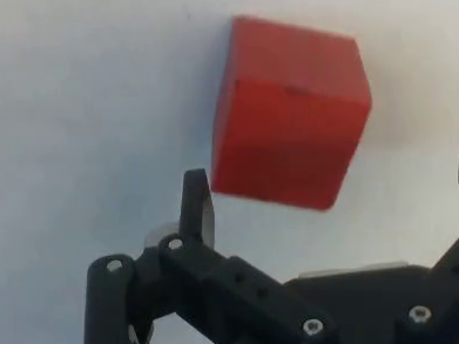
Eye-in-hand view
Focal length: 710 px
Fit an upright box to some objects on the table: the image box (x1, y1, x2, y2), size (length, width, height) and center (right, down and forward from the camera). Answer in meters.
1. red cube: [211, 16, 371, 210], [0.049, 0.049, 0.051], [0.020, -0.023, 0.278] m

